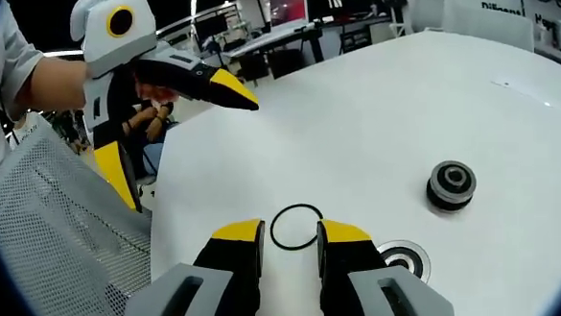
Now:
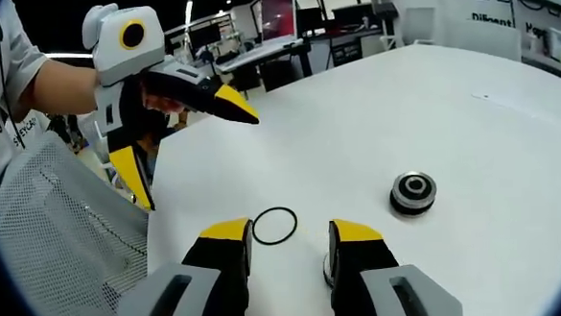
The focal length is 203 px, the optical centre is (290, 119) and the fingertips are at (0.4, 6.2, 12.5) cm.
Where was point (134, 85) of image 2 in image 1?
[126, 76]
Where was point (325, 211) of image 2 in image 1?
[353, 208]
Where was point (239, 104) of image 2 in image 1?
[236, 89]
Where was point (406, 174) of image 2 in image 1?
[444, 164]
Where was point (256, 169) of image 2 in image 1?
[268, 161]
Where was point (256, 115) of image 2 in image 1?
[256, 101]
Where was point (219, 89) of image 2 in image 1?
[214, 74]
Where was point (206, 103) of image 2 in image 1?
[202, 90]
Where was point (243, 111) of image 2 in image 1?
[241, 97]
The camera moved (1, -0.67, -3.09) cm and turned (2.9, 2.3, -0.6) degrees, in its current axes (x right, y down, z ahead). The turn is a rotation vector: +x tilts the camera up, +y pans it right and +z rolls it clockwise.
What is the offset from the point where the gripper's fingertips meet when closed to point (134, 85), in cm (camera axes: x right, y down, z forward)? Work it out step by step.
Match in image 1: (126, 76)
Lens distortion: too large to triangulate
Depth ≈ 16.1 cm
Right of the camera ≈ -16.0 cm
Down from the camera ≈ -3.4 cm
Offset = (right, down, depth) − fingertips = (-16.0, -3.4, 16.1) − (0.4, 6.2, 12.5) = (-16.4, -9.6, 3.6) cm
Is that point where the fingertips would close? no
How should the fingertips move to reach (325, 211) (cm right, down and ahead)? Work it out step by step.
Match in image 1: (353, 208)
Lens distortion: too large to triangulate
Depth ≈ 17.3 cm
Right of the camera ≈ 3.2 cm
Down from the camera ≈ 8.6 cm
Offset = (right, down, depth) − fingertips = (3.2, 8.6, 17.3) − (0.4, 6.2, 12.5) = (2.8, 2.4, 4.8) cm
Is that point where the fingertips would close? no
